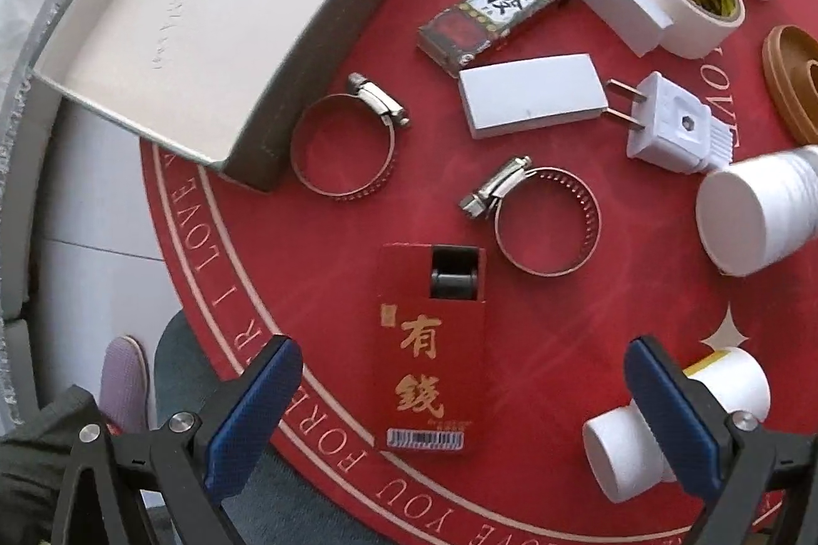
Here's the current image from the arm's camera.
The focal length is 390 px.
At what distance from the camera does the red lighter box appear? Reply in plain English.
I'd estimate 11.1cm.

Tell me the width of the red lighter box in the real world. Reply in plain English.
It's about 3.2cm across.

